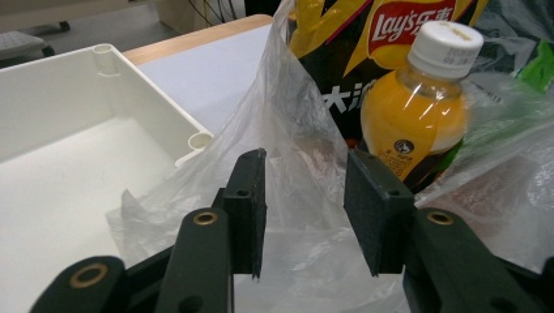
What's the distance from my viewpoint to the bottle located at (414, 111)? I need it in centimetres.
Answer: approx. 15 centimetres
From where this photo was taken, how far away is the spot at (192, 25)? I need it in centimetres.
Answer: approx. 163 centimetres
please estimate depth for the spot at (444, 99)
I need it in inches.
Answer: approx. 6 inches
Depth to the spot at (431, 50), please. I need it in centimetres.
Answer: approx. 14 centimetres
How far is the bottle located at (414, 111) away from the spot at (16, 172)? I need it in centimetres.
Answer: approx. 33 centimetres
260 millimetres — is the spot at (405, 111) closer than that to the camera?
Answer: yes
